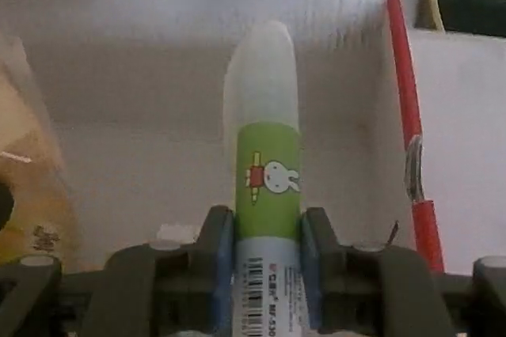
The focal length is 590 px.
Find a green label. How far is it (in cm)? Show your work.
Pixel: (266, 198)
Endpoints: (237, 179), (300, 181)
Span in the image = √((300 - 237)² + (181 - 179)²) = 63 px
True span ≈ 1.6 cm
Distance from the camera = focal length × true span / span in the image = 590 × 1.6 / 63 = 15.0 cm
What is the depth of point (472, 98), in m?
0.370
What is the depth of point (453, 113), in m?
0.362
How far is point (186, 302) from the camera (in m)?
0.093
